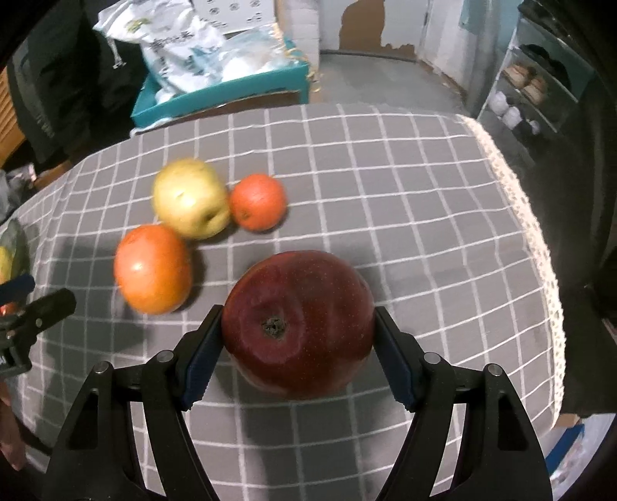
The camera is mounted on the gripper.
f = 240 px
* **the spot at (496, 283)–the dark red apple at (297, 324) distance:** 0.19 metres.
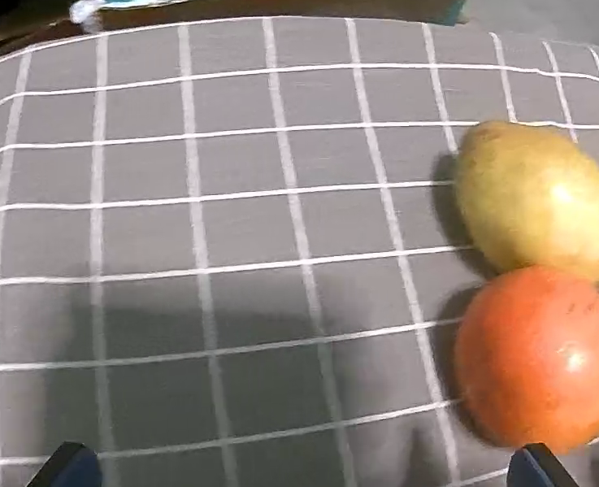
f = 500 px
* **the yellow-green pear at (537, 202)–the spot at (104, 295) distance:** 0.16 metres.
